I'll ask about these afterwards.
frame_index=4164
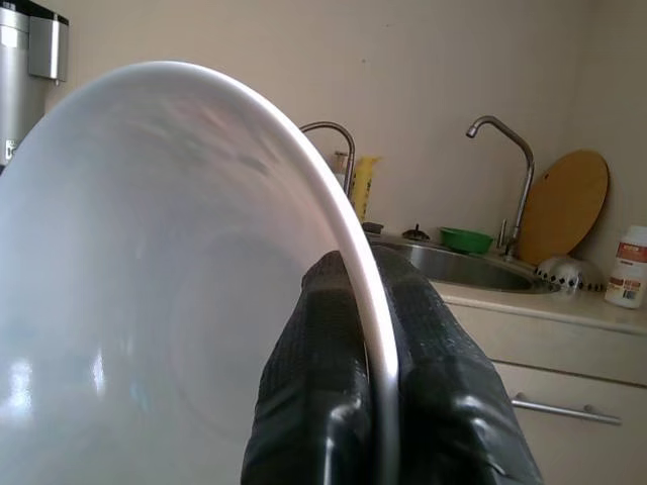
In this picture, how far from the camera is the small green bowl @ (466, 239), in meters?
The small green bowl @ (466, 239) sits about 1.005 m away.
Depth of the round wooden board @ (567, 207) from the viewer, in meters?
Roughly 0.908 m from the viewpoint.
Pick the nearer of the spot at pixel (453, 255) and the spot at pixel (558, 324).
The spot at pixel (558, 324) sits closer.
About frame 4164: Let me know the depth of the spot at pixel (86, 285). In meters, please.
0.136 m, roughly.
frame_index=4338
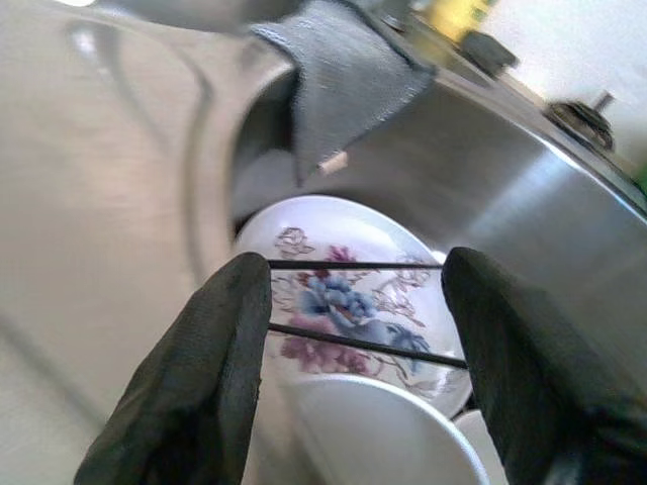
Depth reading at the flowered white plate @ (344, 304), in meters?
Somewhere near 0.348 m.
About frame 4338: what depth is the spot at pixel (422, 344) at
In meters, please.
It's 0.347 m away.
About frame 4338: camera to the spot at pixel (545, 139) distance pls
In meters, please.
0.345 m, roughly.
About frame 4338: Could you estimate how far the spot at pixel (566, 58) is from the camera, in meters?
Depth: 0.404 m.
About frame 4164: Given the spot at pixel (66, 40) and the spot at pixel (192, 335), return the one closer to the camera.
the spot at pixel (192, 335)
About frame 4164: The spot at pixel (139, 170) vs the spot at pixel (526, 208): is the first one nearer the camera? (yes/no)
yes
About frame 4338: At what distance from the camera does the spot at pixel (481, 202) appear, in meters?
It's about 0.372 m away.
